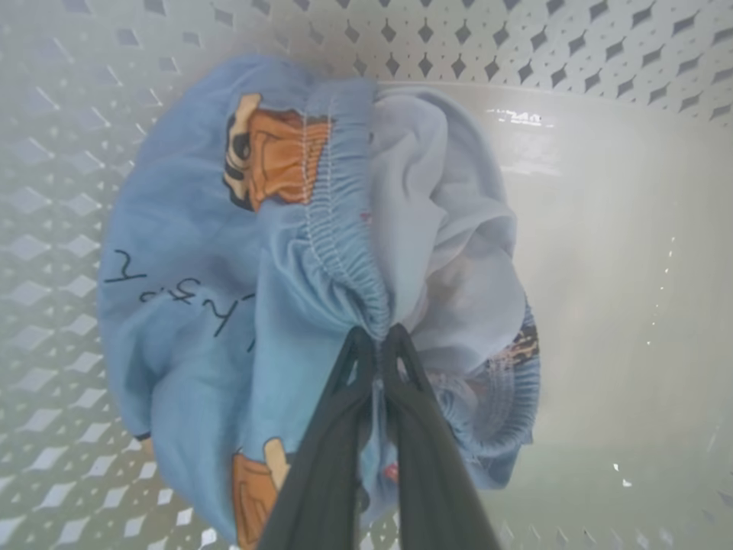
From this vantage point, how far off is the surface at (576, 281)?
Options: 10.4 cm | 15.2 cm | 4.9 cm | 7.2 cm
15.2 cm
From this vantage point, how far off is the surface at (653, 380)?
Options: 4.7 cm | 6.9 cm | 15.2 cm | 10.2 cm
15.2 cm
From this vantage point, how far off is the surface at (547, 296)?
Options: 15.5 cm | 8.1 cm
15.5 cm
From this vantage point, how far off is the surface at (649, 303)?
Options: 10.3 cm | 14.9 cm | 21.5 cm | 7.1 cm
14.9 cm
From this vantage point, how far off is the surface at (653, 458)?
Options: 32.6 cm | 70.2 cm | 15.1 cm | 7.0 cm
15.1 cm
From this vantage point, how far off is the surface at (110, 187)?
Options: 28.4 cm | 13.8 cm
13.8 cm
